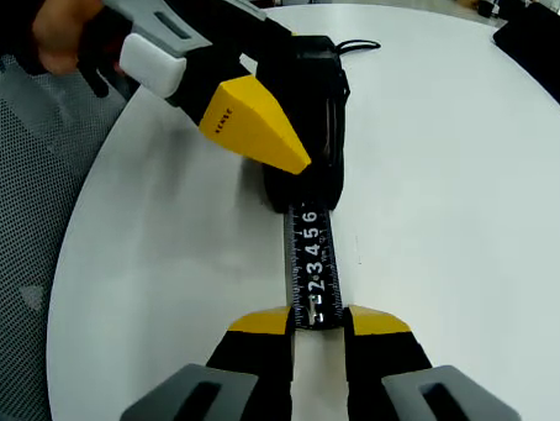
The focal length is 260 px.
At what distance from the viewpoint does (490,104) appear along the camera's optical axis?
0.191 metres

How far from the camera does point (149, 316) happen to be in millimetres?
136

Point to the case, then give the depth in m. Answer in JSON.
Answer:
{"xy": [310, 135], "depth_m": 0.120}

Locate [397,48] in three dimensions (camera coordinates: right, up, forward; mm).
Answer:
(143, 200, 256)

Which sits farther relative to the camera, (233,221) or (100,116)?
(100,116)

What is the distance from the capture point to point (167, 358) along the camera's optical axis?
0.122m

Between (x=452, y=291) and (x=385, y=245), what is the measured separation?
0.162ft

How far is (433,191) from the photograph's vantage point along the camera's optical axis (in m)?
0.152

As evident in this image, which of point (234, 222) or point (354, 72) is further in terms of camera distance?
point (354, 72)

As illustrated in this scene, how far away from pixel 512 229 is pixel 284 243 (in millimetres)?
157

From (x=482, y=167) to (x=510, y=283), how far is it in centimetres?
9.3

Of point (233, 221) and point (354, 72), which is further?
point (354, 72)

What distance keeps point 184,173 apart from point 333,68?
0.133 metres

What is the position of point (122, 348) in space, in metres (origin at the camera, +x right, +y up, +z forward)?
(-0.101, -0.088, 0.126)

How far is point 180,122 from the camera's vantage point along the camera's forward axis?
223 mm

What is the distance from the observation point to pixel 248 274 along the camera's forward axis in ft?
0.470

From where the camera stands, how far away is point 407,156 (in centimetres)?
17.0

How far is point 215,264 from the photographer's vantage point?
14.9cm
